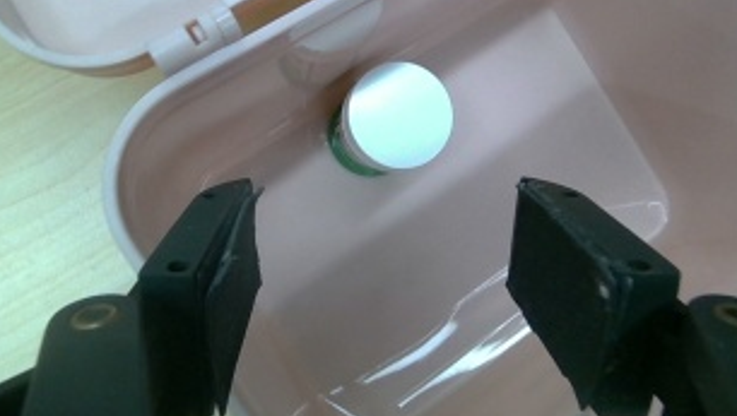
Need depth of the spot at column 649, row 270 from the camera. Reply in plain English.
It's 75 mm away.

What's the length of the vector from the spot at column 39, row 85 to the spot at column 649, row 270? Reply in plain English.
It comes to 238 mm.

Along the viewing direction, how far away is the spot at column 39, row 85? Reply in plain English.
Maybe 216 mm.

I'd like to know how much farther the spot at column 576, row 39 is than the spot at column 78, row 328 from where the camera is. Reply in plain English.
205 mm more distance.

Determine whether the spot at column 39, row 193 is positioned at a distance of less than 100 mm from the camera. Write 1 for yes and 0 for no.
0

How far does the spot at column 56, row 208 lie from the point of view of this shot? Reply in plain English.
About 216 mm from the camera.

Based on this photo, what's the distance between the spot at column 56, row 208 and the spot at column 576, row 39? Reply in plain English.
Roughly 259 mm.

In the actual world, the spot at column 39, row 193 is how far from the spot at column 78, row 328? Reply in plain English.
They're about 187 mm apart.

